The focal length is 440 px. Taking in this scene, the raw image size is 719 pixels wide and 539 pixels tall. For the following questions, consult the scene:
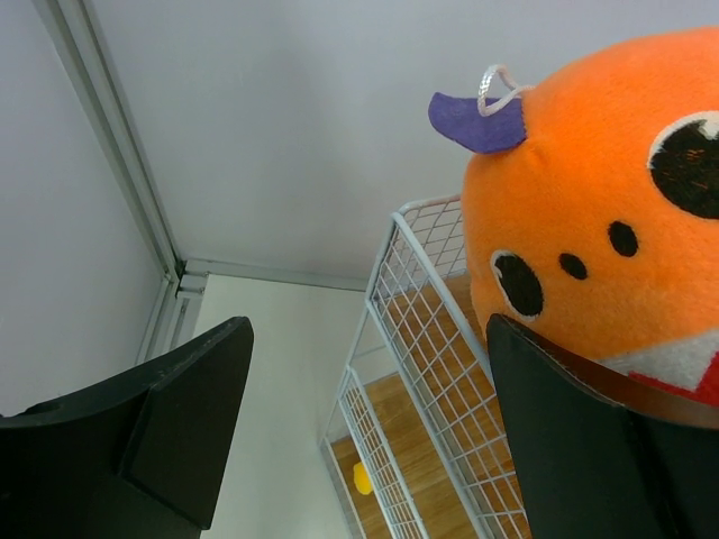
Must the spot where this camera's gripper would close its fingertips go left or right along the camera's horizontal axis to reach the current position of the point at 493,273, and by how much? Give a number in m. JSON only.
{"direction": "right", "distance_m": 0.040}

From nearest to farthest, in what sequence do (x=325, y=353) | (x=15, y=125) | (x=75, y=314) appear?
1. (x=15, y=125)
2. (x=75, y=314)
3. (x=325, y=353)

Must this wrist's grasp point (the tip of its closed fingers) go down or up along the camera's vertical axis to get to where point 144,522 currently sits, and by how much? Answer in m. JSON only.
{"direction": "down", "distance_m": 0.028}

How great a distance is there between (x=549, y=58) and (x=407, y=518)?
1.333 ft

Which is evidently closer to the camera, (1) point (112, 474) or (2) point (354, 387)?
(1) point (112, 474)

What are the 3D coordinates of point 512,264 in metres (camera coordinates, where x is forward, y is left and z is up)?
(0.132, -0.045, 0.002)

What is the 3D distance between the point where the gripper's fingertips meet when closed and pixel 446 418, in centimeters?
8.3

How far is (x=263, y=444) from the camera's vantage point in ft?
1.871

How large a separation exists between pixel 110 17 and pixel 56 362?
33.4 cm

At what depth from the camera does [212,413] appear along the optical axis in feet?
0.370

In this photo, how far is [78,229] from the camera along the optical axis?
0.447 metres

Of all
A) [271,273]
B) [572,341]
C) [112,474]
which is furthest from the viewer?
[271,273]

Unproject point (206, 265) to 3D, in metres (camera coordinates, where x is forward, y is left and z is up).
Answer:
(0.698, 0.253, 0.007)

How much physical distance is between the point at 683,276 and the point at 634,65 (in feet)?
0.173

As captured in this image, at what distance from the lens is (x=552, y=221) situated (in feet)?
0.388

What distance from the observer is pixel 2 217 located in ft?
1.115

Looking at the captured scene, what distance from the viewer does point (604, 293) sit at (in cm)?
11.1

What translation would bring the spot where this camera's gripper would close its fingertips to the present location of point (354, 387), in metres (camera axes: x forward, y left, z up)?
(0.215, 0.010, -0.079)

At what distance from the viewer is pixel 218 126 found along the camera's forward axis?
0.480 m

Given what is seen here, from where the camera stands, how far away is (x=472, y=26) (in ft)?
1.230

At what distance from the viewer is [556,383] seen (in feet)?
0.301

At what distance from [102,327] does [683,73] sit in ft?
1.944

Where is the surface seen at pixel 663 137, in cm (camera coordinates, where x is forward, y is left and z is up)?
(9.8, -6.8, 3.0)

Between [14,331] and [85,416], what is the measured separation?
1.314 feet

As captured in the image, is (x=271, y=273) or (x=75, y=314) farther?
(x=271, y=273)

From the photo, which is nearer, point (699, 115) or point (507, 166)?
point (699, 115)

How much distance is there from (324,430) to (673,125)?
53.2 centimetres
